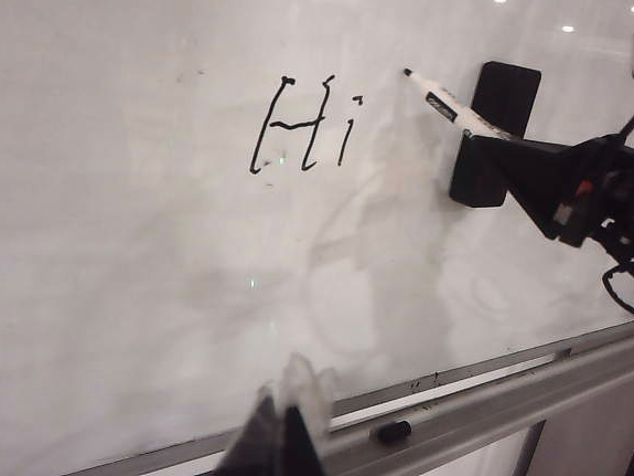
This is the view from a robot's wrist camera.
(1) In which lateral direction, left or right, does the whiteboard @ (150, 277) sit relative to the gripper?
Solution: For the whiteboard @ (150, 277), it's left.
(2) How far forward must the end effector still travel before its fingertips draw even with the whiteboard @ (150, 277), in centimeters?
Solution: 19.4 cm or so.
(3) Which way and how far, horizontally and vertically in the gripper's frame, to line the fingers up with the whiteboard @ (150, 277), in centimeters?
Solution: Move the gripper 10.4 cm to the left and 11.2 cm down.
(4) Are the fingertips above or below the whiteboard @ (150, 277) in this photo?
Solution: In the photo, the fingertips are below the whiteboard @ (150, 277).
